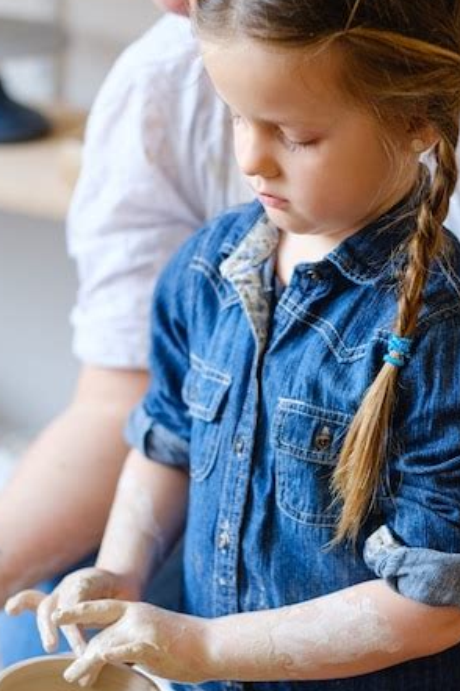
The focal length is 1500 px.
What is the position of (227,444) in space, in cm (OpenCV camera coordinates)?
(0, 8, 115)

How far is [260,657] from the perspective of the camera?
1049mm

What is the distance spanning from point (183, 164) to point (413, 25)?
532 millimetres

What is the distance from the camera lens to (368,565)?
1074 mm

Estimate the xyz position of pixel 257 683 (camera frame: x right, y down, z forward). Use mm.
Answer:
(21, 265, 1167)

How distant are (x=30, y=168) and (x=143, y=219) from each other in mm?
600

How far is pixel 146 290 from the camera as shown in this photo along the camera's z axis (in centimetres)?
150

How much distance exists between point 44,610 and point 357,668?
0.23m

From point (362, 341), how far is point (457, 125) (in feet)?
0.54

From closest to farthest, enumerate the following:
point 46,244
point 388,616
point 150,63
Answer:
point 388,616
point 150,63
point 46,244

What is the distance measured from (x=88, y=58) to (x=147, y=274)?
89cm

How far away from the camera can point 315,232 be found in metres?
1.07

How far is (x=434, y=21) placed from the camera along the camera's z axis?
3.22 ft

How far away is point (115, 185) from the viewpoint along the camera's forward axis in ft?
4.92

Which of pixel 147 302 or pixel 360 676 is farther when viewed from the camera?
pixel 147 302

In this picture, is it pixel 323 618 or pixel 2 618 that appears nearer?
pixel 323 618

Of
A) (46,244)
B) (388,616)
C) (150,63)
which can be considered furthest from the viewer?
(46,244)

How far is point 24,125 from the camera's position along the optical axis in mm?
2151

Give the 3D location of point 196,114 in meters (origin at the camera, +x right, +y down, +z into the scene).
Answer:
(-0.03, -0.22, 1.46)

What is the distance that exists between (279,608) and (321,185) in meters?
0.30

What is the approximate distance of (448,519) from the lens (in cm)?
102

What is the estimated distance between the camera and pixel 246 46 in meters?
0.98
